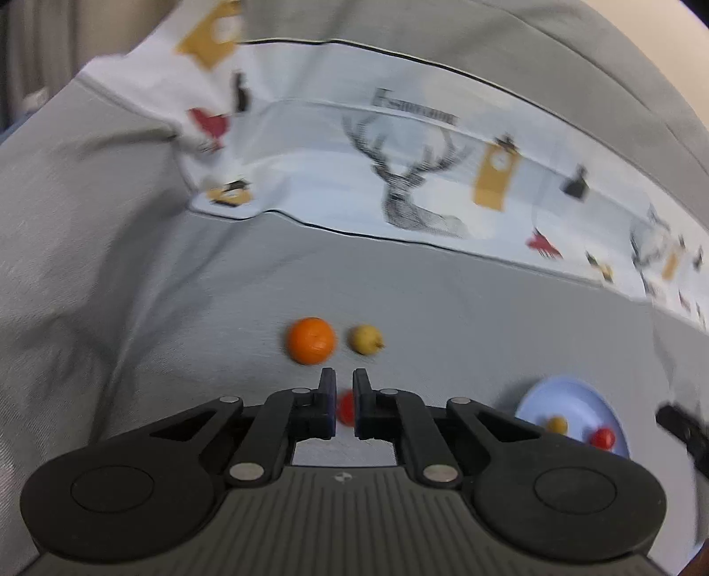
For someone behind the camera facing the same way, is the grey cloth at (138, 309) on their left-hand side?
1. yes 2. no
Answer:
1
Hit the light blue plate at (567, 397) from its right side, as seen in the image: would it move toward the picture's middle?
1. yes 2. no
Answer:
1
